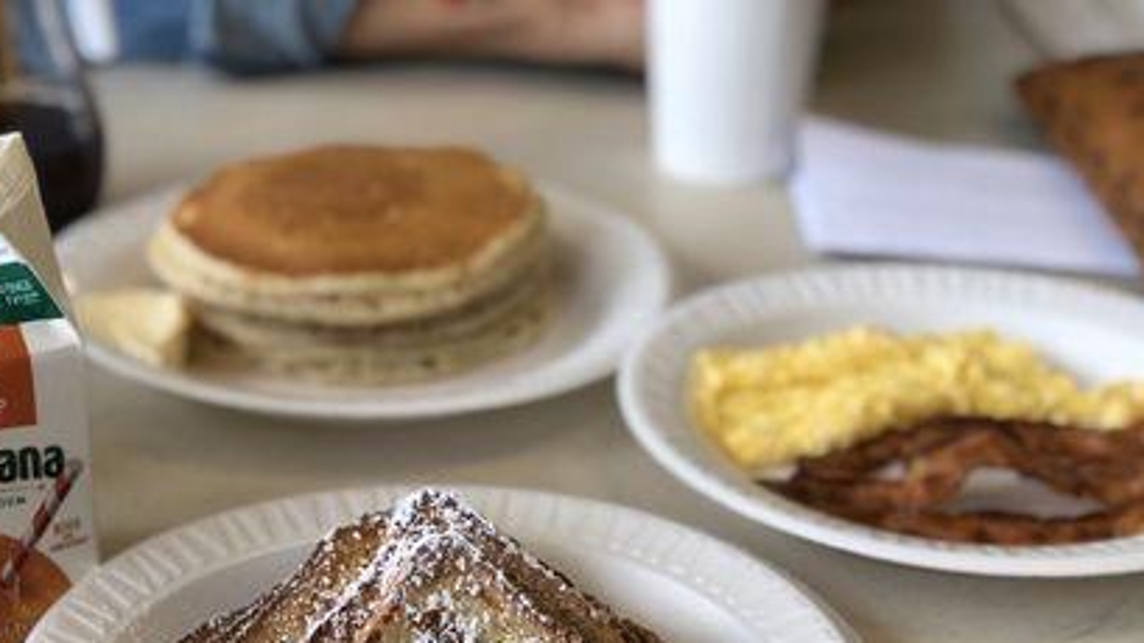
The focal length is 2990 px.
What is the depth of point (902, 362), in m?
0.976
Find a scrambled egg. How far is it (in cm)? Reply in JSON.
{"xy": [888, 389], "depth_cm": 95.5}
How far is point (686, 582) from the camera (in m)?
0.843
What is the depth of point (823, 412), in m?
0.945
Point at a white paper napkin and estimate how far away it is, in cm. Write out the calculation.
Position in the image: (949, 202)
Endpoints: (795, 174), (1125, 241)
Span in the image = √((1125 − 795)² + (241 − 174)²) = 337 px
Actual span ≈ 12.9 cm
Distance = focal length × actual span ÷ span in the image = 2990 × 12.9 ÷ 337 = 114.5 cm
